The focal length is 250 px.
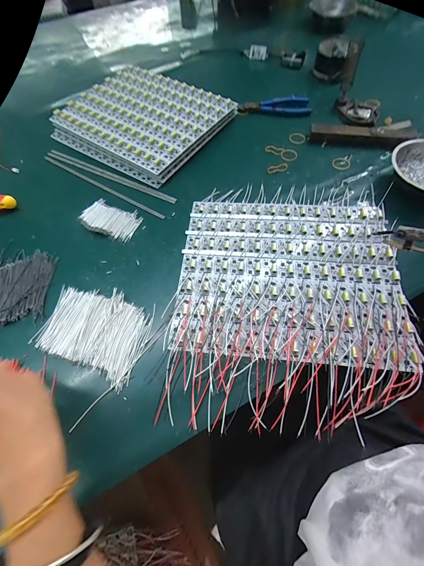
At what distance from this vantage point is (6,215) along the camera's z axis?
1.416 feet

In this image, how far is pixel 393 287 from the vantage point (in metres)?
0.325

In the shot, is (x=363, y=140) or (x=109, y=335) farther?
(x=363, y=140)

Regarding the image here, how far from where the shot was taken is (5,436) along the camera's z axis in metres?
0.189

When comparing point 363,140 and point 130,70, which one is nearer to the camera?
point 363,140

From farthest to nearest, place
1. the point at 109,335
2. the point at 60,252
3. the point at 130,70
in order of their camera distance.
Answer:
the point at 130,70
the point at 60,252
the point at 109,335

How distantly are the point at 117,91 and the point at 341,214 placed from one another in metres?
0.533

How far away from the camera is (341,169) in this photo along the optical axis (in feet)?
1.427

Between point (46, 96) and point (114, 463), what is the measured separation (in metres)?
0.783

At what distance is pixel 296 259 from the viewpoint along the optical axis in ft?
1.148

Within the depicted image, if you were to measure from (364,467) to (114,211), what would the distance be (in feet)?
1.502

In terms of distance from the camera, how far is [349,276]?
337mm

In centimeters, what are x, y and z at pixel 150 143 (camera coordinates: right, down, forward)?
(-11.2, -25.5, 45.8)

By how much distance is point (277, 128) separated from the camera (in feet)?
1.663

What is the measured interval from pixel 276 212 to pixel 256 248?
0.076m

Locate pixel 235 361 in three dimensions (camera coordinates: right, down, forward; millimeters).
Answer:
(27, 90, 287)

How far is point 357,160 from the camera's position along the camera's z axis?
17.46 inches

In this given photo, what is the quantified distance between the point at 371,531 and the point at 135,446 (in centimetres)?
21.5

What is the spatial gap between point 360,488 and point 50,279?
1.433ft

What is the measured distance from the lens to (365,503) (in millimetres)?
216

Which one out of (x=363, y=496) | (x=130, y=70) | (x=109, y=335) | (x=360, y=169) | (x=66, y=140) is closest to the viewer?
(x=363, y=496)

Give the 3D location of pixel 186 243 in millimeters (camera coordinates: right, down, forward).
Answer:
(-39, -60, 379)

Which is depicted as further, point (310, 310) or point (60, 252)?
point (60, 252)
